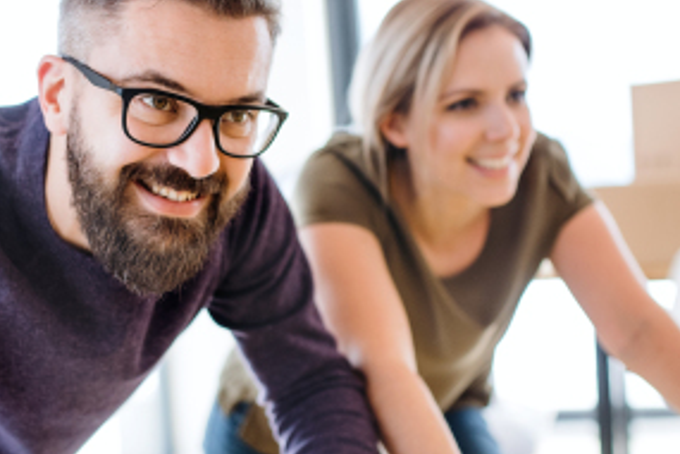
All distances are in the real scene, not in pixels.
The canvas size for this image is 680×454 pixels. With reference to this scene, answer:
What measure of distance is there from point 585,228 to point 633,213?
1322mm

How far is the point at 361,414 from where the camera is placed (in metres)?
1.29

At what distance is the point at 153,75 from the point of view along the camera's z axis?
0.99m

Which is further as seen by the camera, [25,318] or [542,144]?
[542,144]

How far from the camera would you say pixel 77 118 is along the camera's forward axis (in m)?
1.06

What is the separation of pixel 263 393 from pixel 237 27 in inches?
21.4

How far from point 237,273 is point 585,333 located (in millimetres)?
3330

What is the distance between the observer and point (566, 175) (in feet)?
5.48

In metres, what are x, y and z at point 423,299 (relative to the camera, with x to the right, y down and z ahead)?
(0.13, 0.12, 1.60)

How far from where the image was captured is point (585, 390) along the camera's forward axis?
4.46m

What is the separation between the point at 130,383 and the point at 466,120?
2.17 feet

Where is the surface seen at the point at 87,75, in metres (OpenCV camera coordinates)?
(-0.27, -0.16, 1.02)

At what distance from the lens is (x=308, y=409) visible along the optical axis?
1290 mm

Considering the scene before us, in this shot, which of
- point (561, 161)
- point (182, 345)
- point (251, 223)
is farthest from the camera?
point (182, 345)

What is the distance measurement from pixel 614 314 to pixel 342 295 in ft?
1.52

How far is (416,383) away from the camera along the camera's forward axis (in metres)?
1.35

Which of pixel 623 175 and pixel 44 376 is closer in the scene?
pixel 44 376

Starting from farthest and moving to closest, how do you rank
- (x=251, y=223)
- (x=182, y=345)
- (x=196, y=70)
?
(x=182, y=345)
(x=251, y=223)
(x=196, y=70)

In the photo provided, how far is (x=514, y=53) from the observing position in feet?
5.20

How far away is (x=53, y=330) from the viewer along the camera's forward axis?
3.67ft

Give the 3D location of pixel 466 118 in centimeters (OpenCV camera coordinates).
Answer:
(19, -17, 155)

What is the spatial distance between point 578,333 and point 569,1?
4.73 ft

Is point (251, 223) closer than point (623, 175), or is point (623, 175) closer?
point (251, 223)
